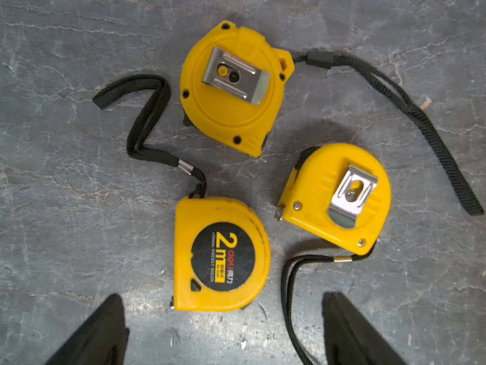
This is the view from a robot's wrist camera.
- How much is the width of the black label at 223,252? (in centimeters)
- ~3.4 cm.
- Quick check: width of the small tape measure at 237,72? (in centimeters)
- ~5.8 cm.
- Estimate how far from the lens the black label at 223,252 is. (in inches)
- ~6.0 in.
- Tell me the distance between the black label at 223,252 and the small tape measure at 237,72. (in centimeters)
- ~9.2 cm.
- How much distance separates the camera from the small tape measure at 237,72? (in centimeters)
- ~15.1 cm.
